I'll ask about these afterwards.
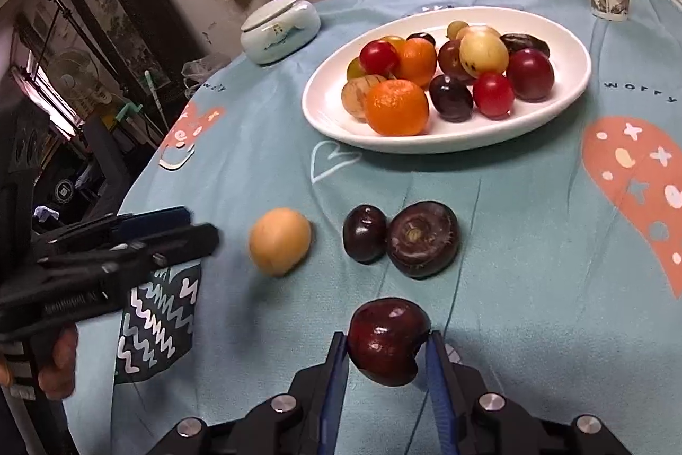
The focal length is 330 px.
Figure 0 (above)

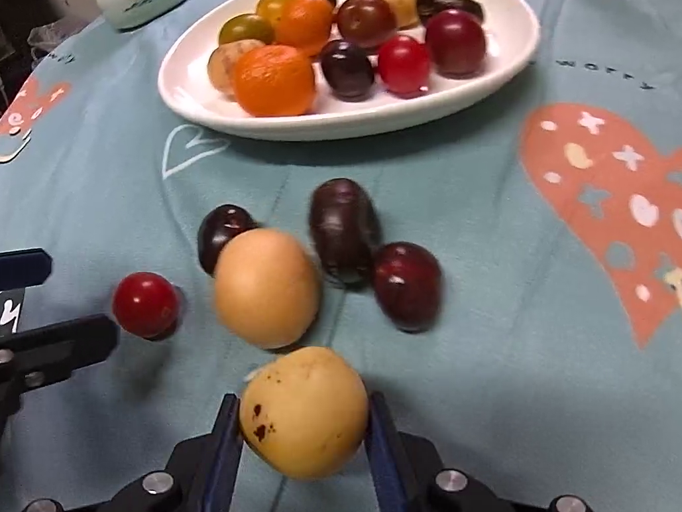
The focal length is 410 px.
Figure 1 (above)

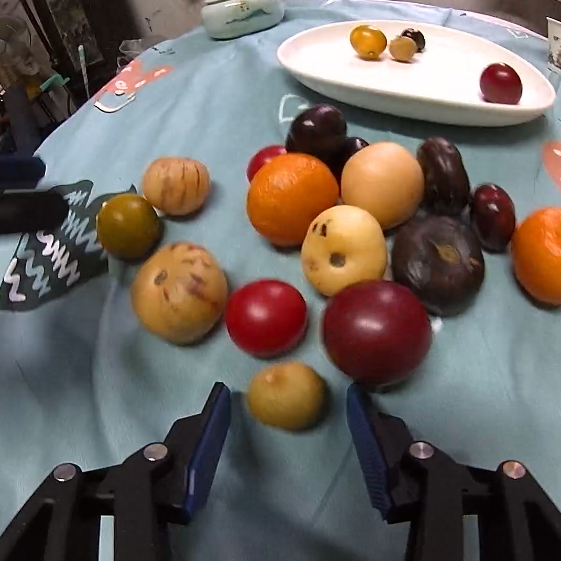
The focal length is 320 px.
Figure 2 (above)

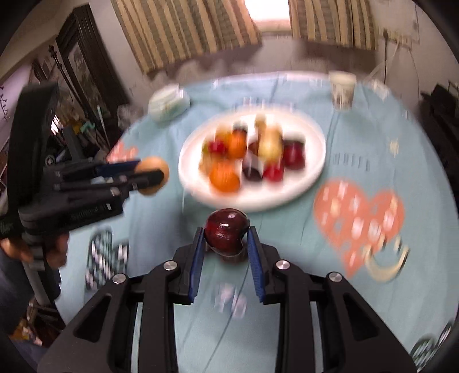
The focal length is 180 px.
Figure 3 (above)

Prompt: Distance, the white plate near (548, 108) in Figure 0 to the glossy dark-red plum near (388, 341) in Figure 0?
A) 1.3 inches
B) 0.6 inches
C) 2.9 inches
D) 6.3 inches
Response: D)

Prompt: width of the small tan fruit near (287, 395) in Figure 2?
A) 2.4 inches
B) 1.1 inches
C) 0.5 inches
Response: B)

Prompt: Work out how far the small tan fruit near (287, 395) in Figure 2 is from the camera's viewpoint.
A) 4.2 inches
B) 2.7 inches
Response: A)

